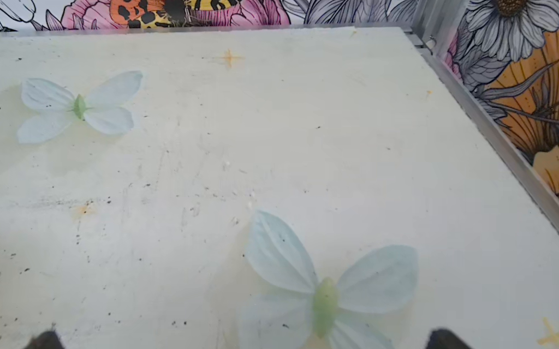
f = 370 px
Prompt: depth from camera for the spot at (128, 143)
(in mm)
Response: 274

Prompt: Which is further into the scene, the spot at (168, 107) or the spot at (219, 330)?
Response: spot at (168, 107)

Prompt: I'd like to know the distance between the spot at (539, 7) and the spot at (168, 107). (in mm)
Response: 345

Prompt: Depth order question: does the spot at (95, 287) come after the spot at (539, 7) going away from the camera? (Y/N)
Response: N

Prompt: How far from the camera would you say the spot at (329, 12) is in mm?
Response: 443

